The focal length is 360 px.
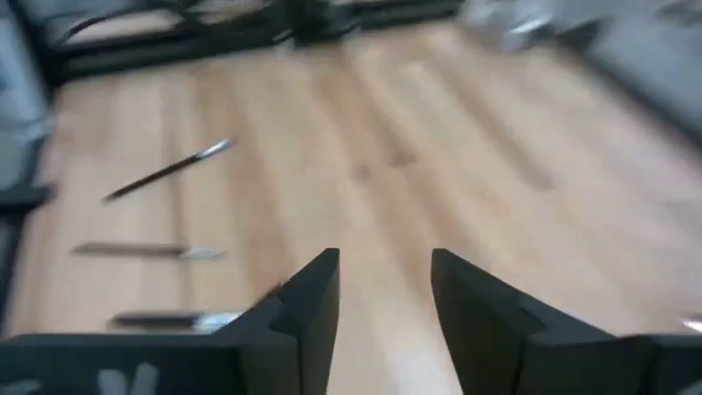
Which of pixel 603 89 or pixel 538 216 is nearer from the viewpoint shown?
pixel 538 216

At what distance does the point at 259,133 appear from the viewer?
0.422 metres

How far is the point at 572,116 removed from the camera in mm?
457

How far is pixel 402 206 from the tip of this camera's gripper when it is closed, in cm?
25.6

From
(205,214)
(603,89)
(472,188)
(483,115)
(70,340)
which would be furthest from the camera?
(603,89)

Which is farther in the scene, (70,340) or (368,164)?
(368,164)

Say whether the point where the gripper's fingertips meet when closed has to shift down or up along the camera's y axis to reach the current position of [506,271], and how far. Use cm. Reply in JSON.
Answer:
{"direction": "down", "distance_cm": 4.7}

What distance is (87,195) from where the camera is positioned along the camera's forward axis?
36.0 cm

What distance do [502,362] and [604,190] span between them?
0.403 metres

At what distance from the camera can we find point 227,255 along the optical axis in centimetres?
32.3

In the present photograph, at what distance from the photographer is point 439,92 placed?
1.577ft

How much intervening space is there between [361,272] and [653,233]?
0.966 feet

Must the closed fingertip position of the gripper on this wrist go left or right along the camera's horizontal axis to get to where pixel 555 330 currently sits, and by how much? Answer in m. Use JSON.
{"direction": "right", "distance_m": 0.024}

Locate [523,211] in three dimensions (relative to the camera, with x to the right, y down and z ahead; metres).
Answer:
(0.175, 0.012, 0.363)

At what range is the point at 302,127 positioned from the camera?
43.1cm

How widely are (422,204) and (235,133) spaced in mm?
234

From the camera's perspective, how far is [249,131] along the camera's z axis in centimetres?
42.4

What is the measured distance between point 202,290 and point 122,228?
110mm

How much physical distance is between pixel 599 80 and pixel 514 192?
27.8 centimetres

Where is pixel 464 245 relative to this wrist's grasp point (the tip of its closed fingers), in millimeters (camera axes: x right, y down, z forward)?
(96, 25, 227)

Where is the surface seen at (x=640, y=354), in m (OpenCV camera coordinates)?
(0.031, 0.017, 0.038)

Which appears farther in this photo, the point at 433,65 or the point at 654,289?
the point at 433,65

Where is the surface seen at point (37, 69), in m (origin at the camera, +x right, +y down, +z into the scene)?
(-0.388, -0.159, 0.436)

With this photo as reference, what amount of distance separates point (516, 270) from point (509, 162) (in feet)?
0.451

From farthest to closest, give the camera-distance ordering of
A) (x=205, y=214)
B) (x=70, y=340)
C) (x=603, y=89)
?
(x=603, y=89)
(x=205, y=214)
(x=70, y=340)

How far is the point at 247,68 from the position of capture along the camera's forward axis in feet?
1.650

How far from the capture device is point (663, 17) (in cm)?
51.7
